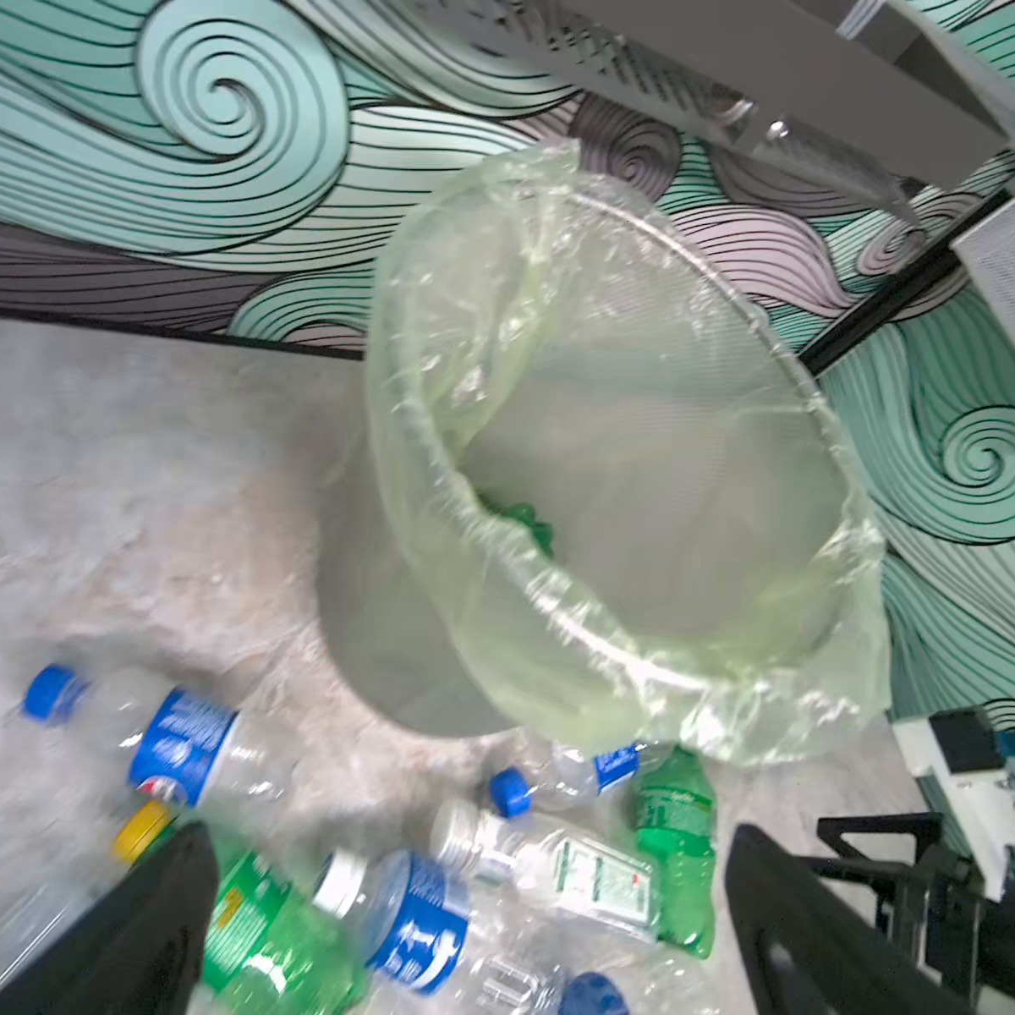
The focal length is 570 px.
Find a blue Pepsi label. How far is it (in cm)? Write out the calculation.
Position in the image: (186, 734)
Edges: (145, 732), (214, 762)
Size in pixels = √((214 − 145)² + (762 − 732)²) = 75 px
Actual size ≈ 4.1 cm
Distance = focal length × actual size / size in pixels = 570 × 4.1 / 75 = 31.2 cm
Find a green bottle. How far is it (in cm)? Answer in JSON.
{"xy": [671, 791], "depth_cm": 45.1}
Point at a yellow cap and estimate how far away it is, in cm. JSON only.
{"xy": [152, 819], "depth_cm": 31.8}
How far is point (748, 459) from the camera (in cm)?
35.2
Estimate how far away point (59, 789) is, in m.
0.34
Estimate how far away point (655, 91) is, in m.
0.28
